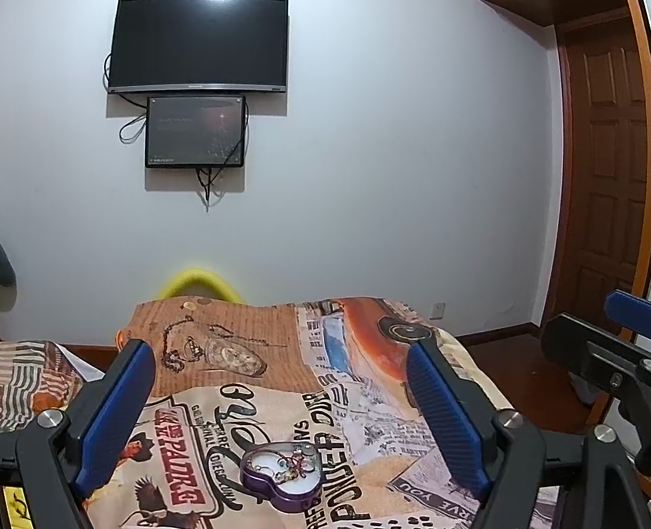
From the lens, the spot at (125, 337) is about 27 inches away.
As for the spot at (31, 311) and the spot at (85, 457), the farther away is the spot at (31, 311).
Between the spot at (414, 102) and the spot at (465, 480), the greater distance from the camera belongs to the spot at (414, 102).
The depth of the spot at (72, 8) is 40 inches.
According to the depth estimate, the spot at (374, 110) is 61 inches from the camera.
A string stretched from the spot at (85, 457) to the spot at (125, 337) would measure 29 inches.
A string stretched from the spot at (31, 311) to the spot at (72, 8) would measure 57 inches.
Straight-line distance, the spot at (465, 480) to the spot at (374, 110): 66 inches.
